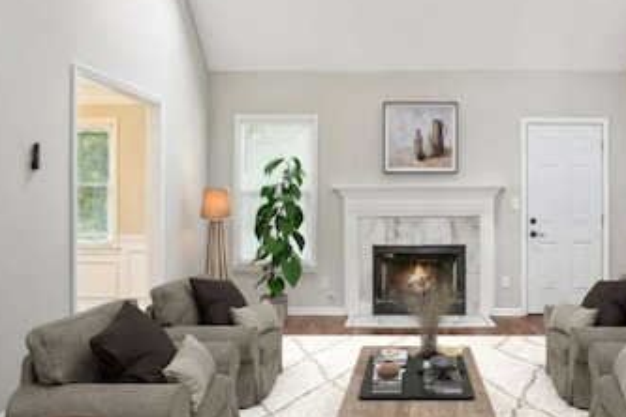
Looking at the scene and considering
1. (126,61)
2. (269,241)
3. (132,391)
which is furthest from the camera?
(269,241)

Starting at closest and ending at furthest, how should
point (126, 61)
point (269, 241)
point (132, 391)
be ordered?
point (132, 391) < point (126, 61) < point (269, 241)

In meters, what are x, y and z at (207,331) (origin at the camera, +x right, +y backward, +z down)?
(-0.62, -3.88, 0.75)

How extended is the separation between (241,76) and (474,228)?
3165 millimetres

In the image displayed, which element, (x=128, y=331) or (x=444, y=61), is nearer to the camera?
(x=128, y=331)

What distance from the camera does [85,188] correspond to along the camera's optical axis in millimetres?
7506

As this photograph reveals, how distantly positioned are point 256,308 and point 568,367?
7.03 feet

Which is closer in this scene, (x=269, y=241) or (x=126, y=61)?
(x=126, y=61)

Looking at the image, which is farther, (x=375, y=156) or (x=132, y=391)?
(x=375, y=156)

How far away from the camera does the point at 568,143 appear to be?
6506 millimetres

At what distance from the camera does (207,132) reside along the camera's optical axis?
281 inches

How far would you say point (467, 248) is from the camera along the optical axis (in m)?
6.58

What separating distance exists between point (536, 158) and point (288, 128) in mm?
2838

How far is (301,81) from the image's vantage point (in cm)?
697

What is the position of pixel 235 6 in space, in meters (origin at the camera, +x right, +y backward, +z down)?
(-0.76, -6.46, -2.10)

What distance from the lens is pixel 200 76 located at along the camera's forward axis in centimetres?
691

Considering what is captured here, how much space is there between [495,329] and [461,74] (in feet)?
9.30

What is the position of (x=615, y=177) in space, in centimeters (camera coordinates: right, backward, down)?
(343, -644, -35)

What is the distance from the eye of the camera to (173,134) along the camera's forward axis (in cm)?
619

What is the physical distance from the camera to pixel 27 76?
3996 millimetres

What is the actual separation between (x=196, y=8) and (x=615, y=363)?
5371mm

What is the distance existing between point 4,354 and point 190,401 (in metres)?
1.52

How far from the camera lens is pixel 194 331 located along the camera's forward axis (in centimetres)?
390
